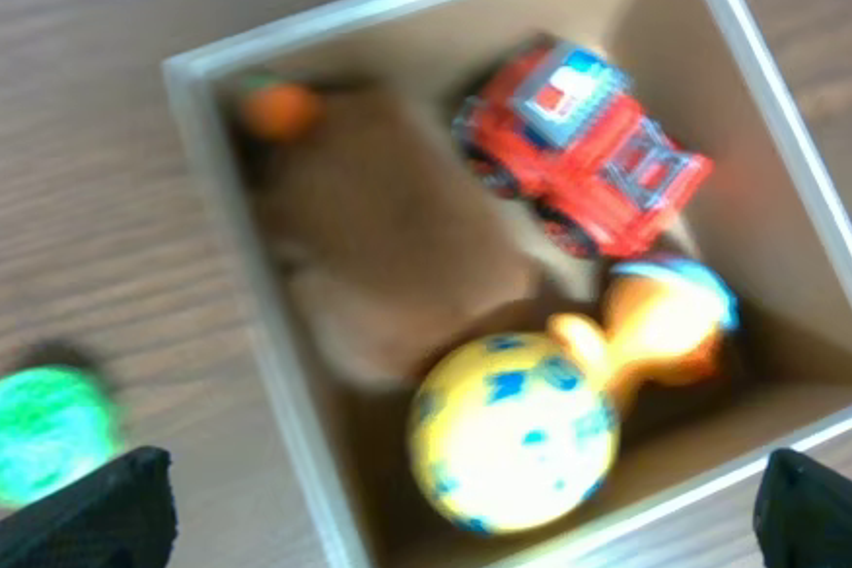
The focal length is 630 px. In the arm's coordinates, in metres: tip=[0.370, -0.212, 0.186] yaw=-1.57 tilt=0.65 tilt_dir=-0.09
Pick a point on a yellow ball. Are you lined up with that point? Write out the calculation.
Yellow ball: at (514, 426)
Where the gripper would land if it went straight down: (427, 432)
Offset right in the picture ≈ 0.025 m
Offset up in the picture ≈ 0.003 m
Picture right, in the arm's axes = (cos(yaw), sin(yaw)) = (cos(-1.57), sin(-1.57)) = (0.001, -1.000)
Picture up, in the arm's axes = (-sin(yaw), cos(yaw)) = (1.000, 0.001)
Move = offset right * picture right + offset up * picture up = 0.025 * (0.001, -1.000) + 0.003 * (1.000, 0.001) = (0.003, -0.025) m
New position = tip + move = (0.370, -0.212) + (0.003, -0.025) = (0.373, -0.237) m
Length of the move = sqrt(0.003^2 + (-0.025)^2) = 0.025 m
Lined up (within 0.02 m)? 0.025 >= 0.02, so no
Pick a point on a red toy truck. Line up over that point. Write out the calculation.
Red toy truck: at (565, 144)
Where the gripper would land if it went straight down: (427, 432)
Offset right in the picture ≈ 0.050 m
Offset up in the picture ≈ 0.104 m
Picture right, in the arm's axes = (cos(yaw), sin(yaw)) = (cos(-1.57), sin(-1.57)) = (0.001, -1.000)
Picture up, in the arm's axes = (-sin(yaw), cos(yaw)) = (1.000, 0.001)
Move = offset right * picture right + offset up * picture up = 0.050 * (0.001, -1.000) + 0.104 * (1.000, 0.001) = (0.104, -0.050) m
New position = tip + move = (0.370, -0.212) + (0.104, -0.050) = (0.474, -0.262) m
Length of the move = sqrt(0.104^2 + (-0.050)^2) = 0.115 m
Lined up already (within 0.02 m)? 0.115 >= 0.02, so no
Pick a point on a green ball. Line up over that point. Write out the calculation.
Green ball: at (37, 425)
Where the gripper would land if it went straight down: (427, 432)
Offset right in the picture ≈ -0.153 m
Offset up in the picture ≈ -0.004 m
Picture right, in the arm's axes = (cos(yaw), sin(yaw)) = (cos(-1.57), sin(-1.57)) = (0.001, -1.000)
Picture up, in the arm's axes = (-sin(yaw), cos(yaw)) = (1.000, 0.001)
Move = offset right * picture right + offset up * picture up = -0.153 * (0.001, -1.000) + (-0.004) * (1.000, 0.001) = (-0.004, 0.153) m
New position = tip + move = (0.370, -0.212) + (-0.004, 0.153) = (0.366, -0.059) m
Length of the move = sqrt((-0.004)^2 + 0.153^2) = 0.153 m
Lined up already (within 0.02 m)? 0.153 >= 0.02, so no
